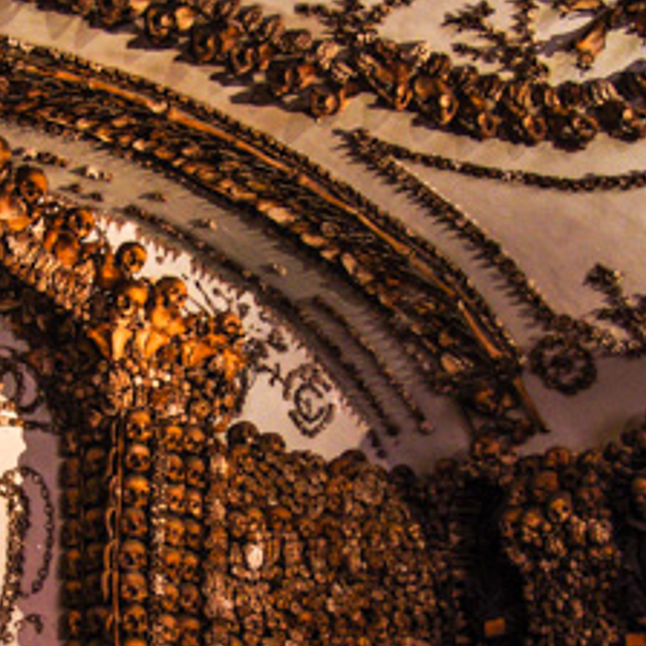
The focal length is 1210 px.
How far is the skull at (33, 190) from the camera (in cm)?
742.8
